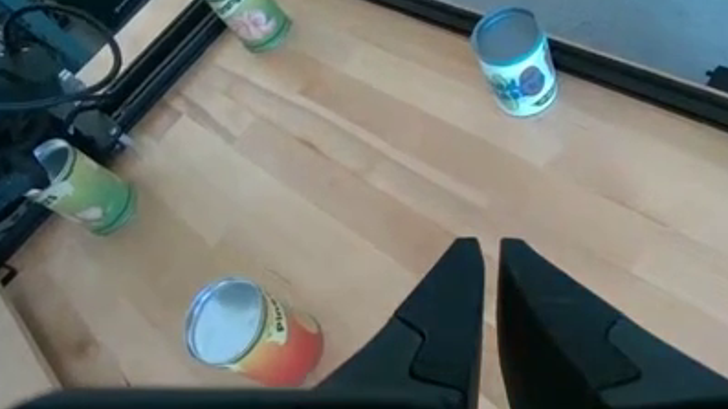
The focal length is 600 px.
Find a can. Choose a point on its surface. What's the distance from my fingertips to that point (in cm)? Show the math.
Where the fingertips would meet: pixel (495, 257), depth ≈ 10.9 cm
Can: pixel (257, 340), depth ≈ 43.4 cm
Ahead = object depth - fingertip depth = 43.4 - 10.9 = 32.5 cm
Right of the fingertips ≈ -14.3 cm
Down from the fingertips ≈ 11.7 cm
Total distance = √(ahead² + right² + down²) = √(32.5² + (-14.3)² + 11.7²) = 37.4 cm
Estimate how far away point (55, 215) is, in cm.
72.1
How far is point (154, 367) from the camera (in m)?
0.559
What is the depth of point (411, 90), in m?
0.634
